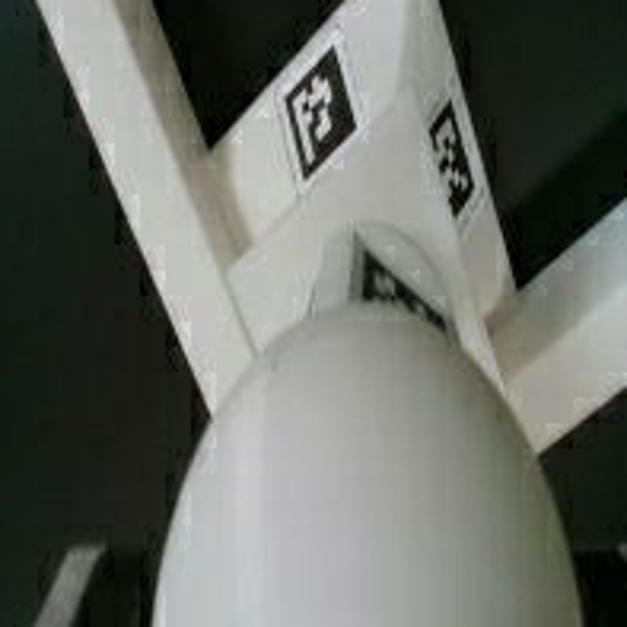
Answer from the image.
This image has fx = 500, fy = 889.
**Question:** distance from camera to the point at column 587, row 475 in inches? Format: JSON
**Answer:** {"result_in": 8.3}

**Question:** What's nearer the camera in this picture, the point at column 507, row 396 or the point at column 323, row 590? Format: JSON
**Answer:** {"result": "point at column 323, row 590"}

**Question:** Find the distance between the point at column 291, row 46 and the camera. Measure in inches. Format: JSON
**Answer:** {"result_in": 7.1}

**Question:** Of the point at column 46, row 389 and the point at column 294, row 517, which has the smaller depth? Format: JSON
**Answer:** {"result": "point at column 294, row 517"}

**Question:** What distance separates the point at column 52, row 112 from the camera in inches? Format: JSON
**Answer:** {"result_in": 7.6}

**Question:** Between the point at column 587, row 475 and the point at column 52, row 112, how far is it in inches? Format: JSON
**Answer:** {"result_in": 9.0}

